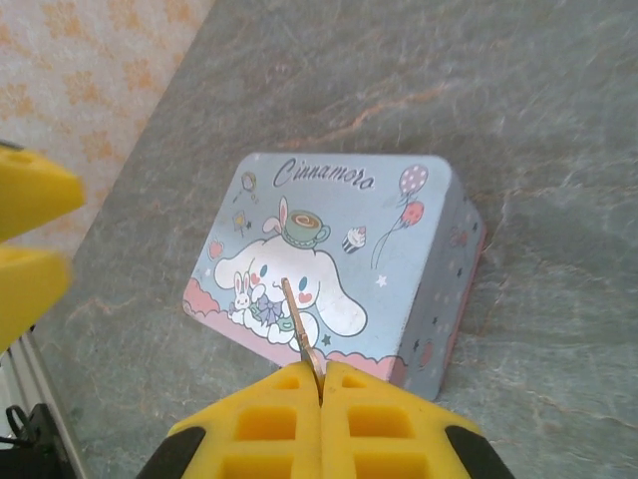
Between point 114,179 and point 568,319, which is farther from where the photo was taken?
point 114,179

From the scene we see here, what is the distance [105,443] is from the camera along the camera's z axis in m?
0.400

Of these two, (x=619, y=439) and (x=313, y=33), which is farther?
(x=313, y=33)

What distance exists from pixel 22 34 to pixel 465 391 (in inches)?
28.50

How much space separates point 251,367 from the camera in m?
0.320

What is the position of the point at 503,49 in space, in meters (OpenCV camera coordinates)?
(0.136, -0.140, 0.291)

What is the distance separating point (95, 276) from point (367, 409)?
0.589 m

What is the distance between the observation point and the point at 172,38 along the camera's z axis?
27.57 inches

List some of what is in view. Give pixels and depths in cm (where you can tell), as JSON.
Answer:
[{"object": "tin lid", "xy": [340, 248], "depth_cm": 21.5}, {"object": "slim brass key", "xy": [299, 323]}]

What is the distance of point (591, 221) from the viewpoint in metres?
0.215

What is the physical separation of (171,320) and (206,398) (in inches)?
4.16

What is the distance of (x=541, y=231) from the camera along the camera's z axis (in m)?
0.229

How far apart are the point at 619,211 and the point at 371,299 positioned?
14.5cm

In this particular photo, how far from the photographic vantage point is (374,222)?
0.208 metres

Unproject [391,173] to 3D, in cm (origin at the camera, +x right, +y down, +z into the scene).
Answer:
(3.7, -3.4, 21.3)

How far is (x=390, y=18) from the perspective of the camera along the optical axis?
0.381 m

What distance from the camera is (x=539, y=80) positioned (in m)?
0.264

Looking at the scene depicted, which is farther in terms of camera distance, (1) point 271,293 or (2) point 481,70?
(2) point 481,70
